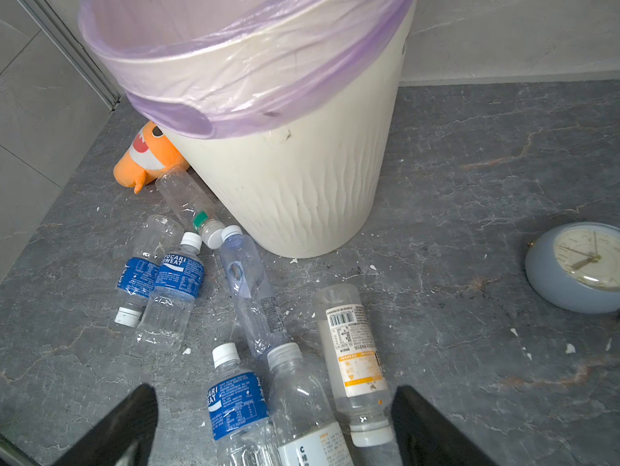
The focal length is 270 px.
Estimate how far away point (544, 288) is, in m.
0.294
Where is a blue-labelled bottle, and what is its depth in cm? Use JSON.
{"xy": [242, 430], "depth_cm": 27.7}
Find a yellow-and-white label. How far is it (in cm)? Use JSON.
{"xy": [350, 333], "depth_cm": 29.1}
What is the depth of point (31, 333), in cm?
48.5
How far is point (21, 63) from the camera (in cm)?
60.8
